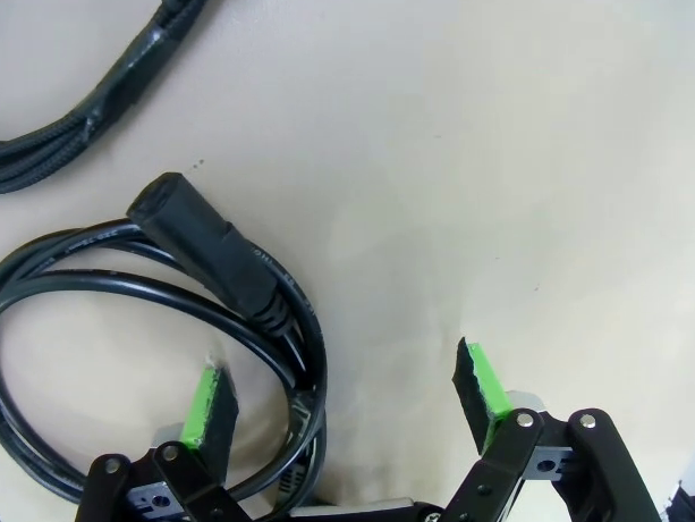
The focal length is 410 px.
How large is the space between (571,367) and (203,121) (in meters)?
0.195

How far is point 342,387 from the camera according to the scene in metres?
0.159

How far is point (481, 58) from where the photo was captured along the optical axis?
12.3cm

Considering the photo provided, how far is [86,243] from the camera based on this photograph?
4.43 inches

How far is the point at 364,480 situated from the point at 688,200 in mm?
222

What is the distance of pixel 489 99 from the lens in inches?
5.06

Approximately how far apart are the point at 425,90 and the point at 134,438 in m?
0.181

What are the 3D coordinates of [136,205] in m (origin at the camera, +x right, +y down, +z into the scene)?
(-0.054, -0.014, 0.095)

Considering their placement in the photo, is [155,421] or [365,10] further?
[155,421]

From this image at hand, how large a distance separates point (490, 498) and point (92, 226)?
0.132 meters

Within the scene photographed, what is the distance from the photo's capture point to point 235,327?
12.1 cm

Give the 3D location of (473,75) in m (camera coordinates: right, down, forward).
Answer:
(0.042, -0.062, 0.125)

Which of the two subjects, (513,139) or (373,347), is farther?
(373,347)

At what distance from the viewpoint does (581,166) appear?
14.3 cm

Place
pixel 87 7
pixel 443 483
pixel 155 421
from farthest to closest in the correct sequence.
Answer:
pixel 443 483, pixel 155 421, pixel 87 7

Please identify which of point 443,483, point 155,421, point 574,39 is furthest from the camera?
point 443,483

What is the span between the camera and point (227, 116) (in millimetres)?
117

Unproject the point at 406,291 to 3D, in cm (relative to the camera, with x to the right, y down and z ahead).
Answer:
(2.1, 1.1, 14.9)

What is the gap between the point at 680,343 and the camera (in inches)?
7.87

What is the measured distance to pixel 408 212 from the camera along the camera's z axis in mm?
138

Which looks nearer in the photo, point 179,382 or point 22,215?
point 22,215

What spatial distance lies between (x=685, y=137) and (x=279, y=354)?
0.694 ft

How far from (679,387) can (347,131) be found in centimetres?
29.2
